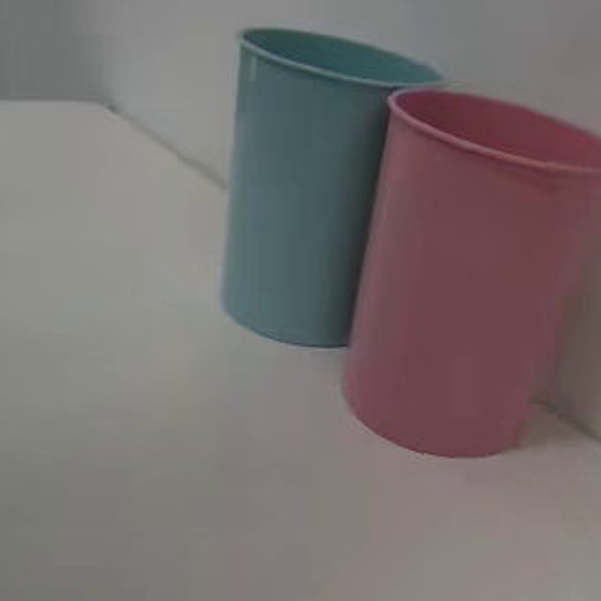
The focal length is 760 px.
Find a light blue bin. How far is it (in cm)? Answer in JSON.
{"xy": [307, 197], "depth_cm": 57.7}
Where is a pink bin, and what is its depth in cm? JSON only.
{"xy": [476, 276], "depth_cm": 49.1}
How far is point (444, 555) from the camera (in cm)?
47.9
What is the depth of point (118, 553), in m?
0.425
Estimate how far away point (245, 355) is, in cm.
62.2
